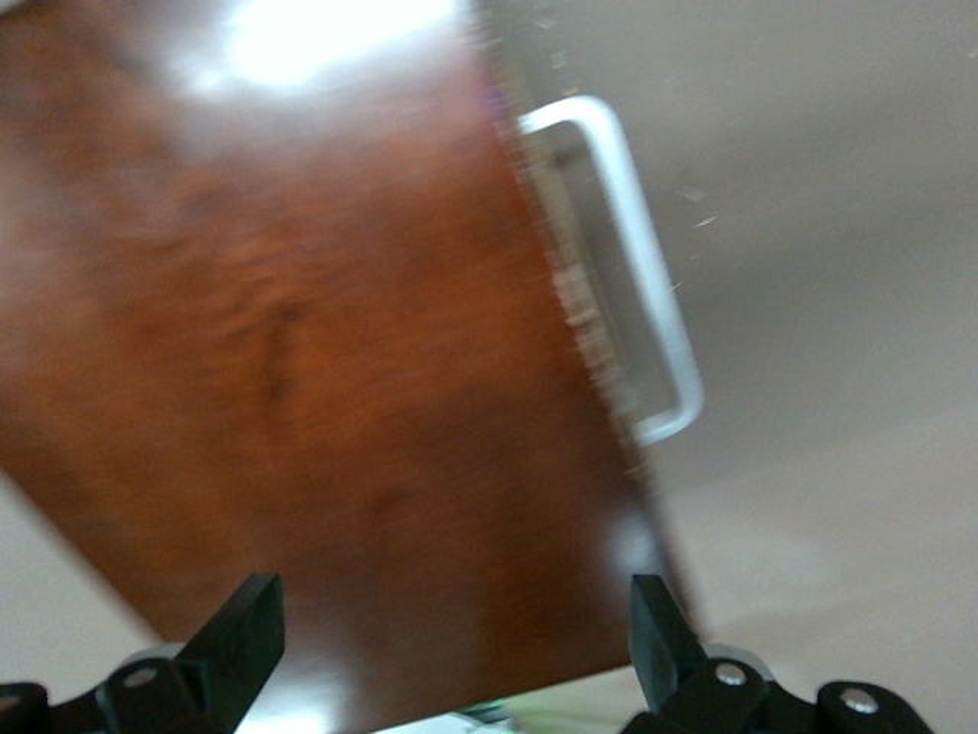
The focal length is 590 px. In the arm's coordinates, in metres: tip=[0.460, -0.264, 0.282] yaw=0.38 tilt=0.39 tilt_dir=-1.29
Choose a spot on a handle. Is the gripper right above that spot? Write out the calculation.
Handle: at (589, 113)
Going straight down, the gripper lands at: (475, 434)
Offset right in the picture ~ 0.063 m
Offset up in the picture ~ 0.105 m
Picture right, in the arm's axes = (cos(yaw), sin(yaw)) = (cos(0.38), sin(0.38)) = (0.929, 0.371)
Picture up, in the arm's axes = (-sin(yaw), cos(yaw)) = (-0.371, 0.929)
Move = offset right * picture right + offset up * picture up = 0.063 * (0.929, 0.371) + 0.105 * (-0.371, 0.929) = (0.020, 0.121) m
New position = tip + move = (0.460, -0.264) + (0.020, 0.121) = (0.480, -0.143) m
Length of the move = sqrt(0.020**2 + 0.121**2) = 0.123 m
Lined up (within 0.02 m)? 0.123 >= 0.02, so no
